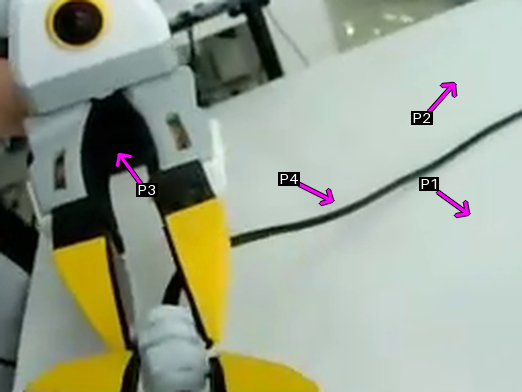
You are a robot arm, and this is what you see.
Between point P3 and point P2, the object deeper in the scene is point P2.
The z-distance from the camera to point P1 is 29.0 cm.
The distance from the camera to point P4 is 35.5 cm.
